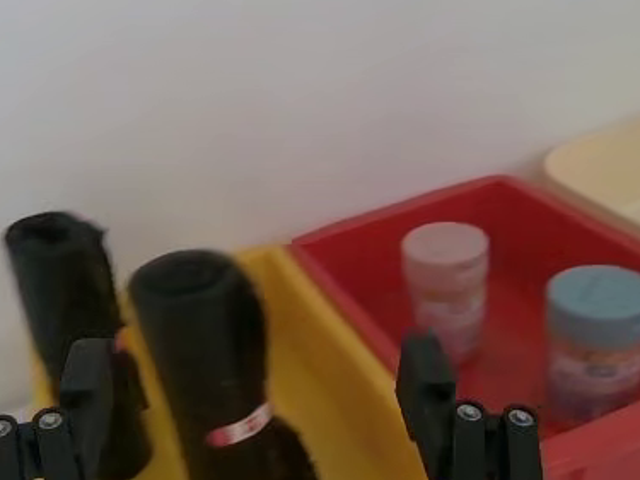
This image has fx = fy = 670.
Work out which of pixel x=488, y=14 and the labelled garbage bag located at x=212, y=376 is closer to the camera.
labelled garbage bag located at x=212, y=376

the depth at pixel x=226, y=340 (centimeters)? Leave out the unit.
26.7

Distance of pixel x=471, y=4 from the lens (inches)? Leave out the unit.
19.1

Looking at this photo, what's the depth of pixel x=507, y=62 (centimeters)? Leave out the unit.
51.7

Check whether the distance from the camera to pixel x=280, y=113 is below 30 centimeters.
no

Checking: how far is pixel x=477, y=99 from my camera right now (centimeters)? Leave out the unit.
51.6

